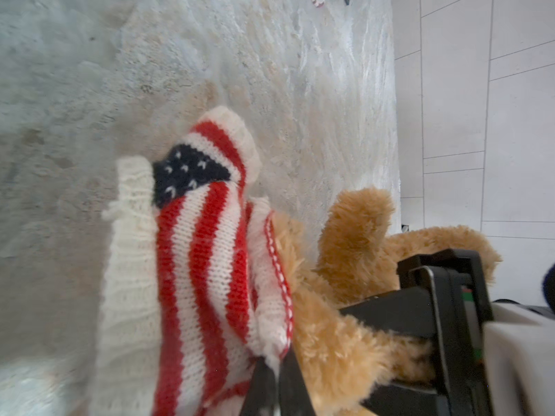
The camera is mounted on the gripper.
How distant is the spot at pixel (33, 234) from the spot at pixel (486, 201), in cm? 78.6cm
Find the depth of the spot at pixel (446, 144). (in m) 0.596m
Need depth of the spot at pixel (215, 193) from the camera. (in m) 0.102m
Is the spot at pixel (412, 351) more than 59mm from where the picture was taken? Yes
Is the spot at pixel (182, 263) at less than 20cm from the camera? Yes
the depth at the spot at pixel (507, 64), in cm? 50.2cm
